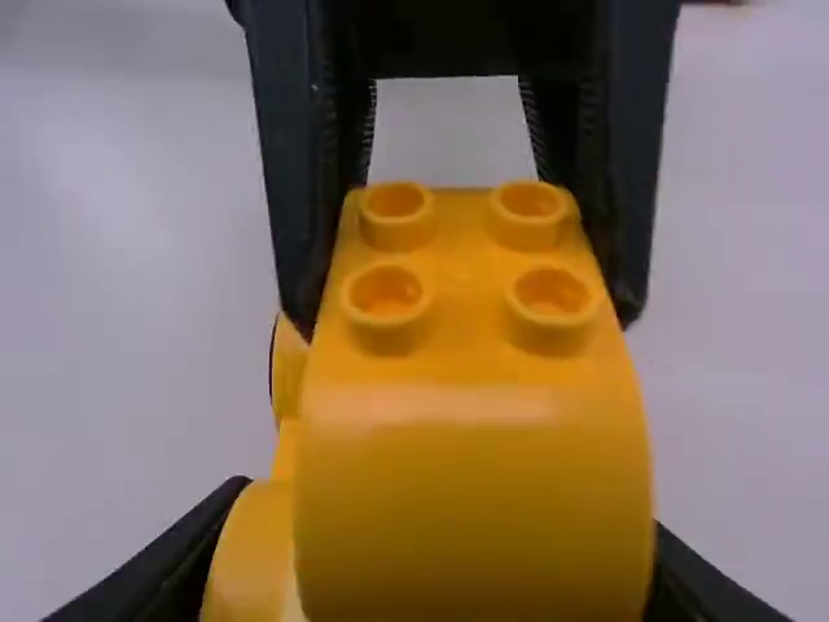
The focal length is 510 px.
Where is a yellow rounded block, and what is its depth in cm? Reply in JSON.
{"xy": [473, 476], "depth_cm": 4.9}
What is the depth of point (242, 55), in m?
0.261
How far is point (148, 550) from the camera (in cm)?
6.3
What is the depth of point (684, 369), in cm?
13.2
